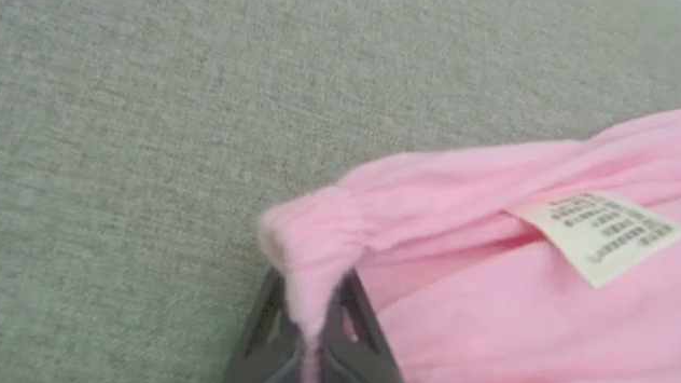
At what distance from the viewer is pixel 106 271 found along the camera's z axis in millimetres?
97

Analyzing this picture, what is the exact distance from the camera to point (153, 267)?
101mm

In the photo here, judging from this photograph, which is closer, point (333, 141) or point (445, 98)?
point (333, 141)

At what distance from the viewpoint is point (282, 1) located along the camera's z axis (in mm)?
159

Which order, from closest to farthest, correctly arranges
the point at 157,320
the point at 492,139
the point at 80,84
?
the point at 157,320 → the point at 80,84 → the point at 492,139

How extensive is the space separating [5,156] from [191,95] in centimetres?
4.4

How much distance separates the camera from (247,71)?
138 mm

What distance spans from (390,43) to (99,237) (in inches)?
4.15

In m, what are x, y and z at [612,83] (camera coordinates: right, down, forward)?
(0.099, -0.039, 0.205)

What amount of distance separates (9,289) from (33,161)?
0.03 m

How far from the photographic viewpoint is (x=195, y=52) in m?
0.14

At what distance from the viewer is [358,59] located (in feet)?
0.51

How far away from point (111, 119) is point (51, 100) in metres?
0.01

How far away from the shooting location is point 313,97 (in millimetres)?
142

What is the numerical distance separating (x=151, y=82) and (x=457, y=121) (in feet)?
0.28

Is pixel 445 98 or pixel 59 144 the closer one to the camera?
pixel 59 144

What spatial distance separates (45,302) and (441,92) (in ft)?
0.40

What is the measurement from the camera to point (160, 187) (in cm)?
11.1

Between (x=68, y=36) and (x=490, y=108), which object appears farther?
(x=490, y=108)

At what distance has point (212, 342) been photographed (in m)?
0.10

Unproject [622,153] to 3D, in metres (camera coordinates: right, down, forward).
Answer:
(0.088, -0.012, 0.175)

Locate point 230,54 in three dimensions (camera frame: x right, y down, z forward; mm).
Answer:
(-29, -36, 139)

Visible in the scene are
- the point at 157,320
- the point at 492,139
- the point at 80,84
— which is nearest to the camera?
the point at 157,320
